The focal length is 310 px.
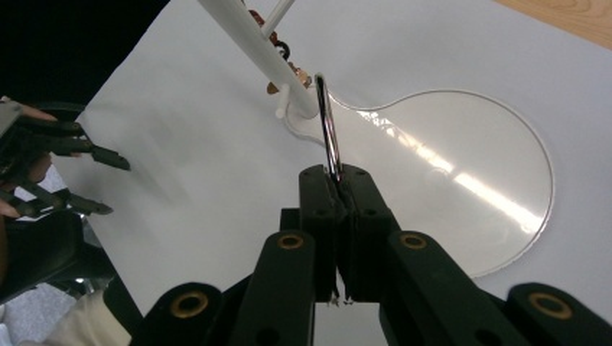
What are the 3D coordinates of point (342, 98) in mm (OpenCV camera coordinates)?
(40, -79, 337)

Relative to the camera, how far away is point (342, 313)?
29.0cm

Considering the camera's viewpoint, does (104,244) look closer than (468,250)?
No

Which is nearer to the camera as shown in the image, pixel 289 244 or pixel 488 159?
pixel 289 244

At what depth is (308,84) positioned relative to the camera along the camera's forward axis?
0.324 m

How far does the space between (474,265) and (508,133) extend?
11.6cm

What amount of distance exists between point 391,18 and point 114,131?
40.6 cm

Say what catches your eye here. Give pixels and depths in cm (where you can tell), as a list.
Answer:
- ring (328, 133)
- white post (246, 33): 20.6 cm

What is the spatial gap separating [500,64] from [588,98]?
0.073 metres

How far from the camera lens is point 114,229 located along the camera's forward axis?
41.7 cm

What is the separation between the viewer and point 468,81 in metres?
0.295

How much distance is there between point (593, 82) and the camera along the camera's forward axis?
0.850ft

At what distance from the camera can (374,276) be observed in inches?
3.23

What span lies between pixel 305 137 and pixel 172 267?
219 mm

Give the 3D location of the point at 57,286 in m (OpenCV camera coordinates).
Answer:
(-0.979, 0.448, 1.227)

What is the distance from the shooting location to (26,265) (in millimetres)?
492

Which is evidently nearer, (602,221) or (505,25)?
(602,221)

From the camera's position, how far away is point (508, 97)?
280 mm
